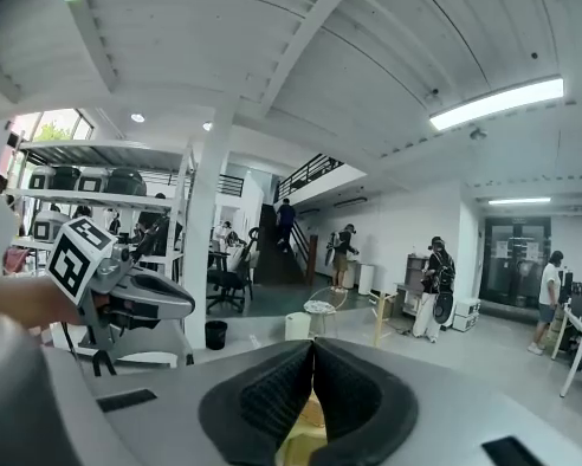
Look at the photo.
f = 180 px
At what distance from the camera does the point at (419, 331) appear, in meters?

Roughly 2.04 metres

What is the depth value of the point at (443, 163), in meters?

Roughly 2.24 metres

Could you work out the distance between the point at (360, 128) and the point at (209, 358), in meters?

Roughly 3.29 metres

